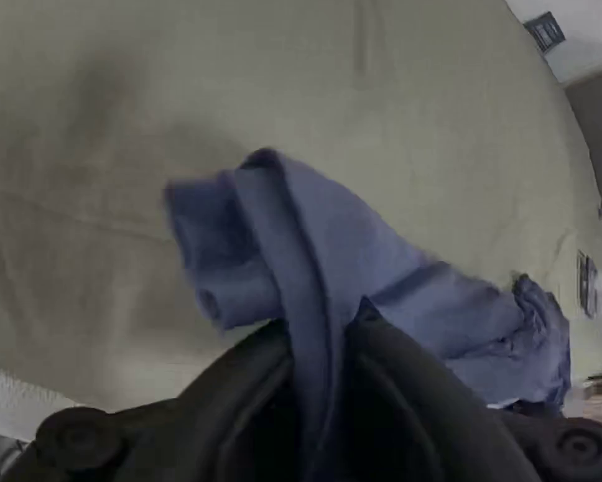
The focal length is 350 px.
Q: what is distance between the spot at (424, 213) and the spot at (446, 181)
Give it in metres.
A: 0.065 metres
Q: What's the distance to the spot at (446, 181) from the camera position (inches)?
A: 14.3 inches
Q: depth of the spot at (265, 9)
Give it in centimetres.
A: 23.9 centimetres
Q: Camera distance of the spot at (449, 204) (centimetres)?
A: 36.2 centimetres
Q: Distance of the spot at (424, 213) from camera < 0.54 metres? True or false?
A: true
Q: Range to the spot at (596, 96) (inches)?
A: 37.9 inches
